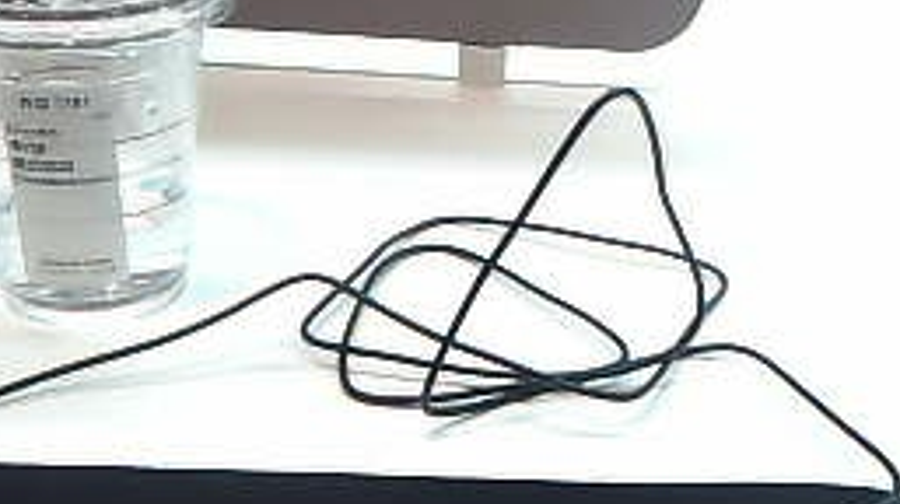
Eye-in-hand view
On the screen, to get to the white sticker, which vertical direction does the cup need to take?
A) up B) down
B
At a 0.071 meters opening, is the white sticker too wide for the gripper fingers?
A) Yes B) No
B
